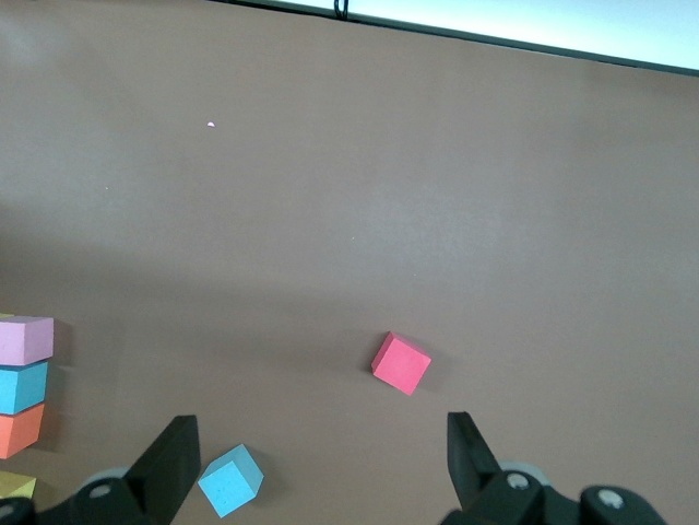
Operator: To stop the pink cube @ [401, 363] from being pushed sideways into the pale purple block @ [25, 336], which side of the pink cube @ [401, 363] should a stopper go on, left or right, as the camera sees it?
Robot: left
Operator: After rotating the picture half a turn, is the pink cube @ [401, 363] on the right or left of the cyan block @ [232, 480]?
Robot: left
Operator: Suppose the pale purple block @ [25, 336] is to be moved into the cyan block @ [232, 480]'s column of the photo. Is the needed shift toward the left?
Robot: no
